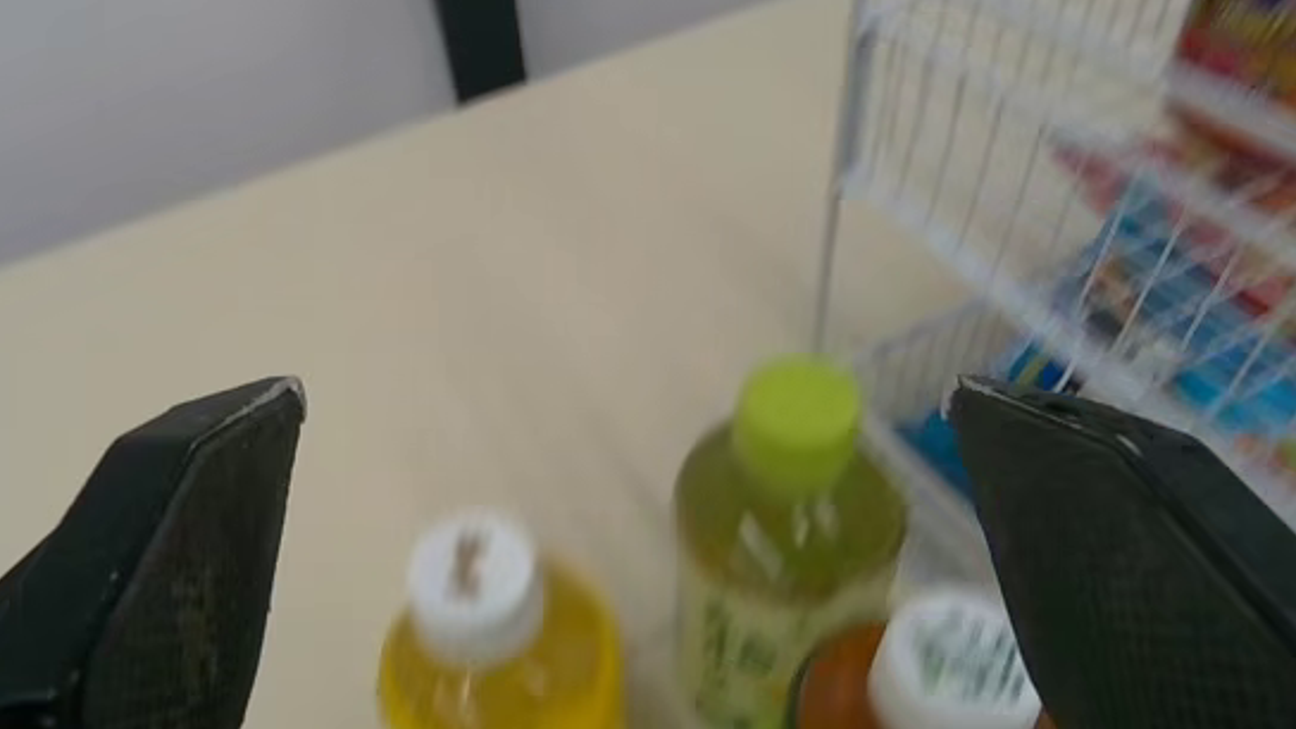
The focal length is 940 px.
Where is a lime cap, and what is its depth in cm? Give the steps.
Pixel: (799, 399)
Edges: (796, 356), (796, 489)
Size in pixels = 489 - 356 = 133 px
Actual size ≈ 3.3 cm
Distance from the camera = focal length * actual size / size in pixels = 940 * 3.3 / 133 = 23.3 cm
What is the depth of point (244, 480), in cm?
8.2
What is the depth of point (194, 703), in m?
0.070
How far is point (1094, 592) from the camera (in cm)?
7.6
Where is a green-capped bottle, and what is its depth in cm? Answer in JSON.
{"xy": [789, 518], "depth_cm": 23.8}
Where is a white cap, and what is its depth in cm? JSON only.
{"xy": [949, 684], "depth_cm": 17.4}
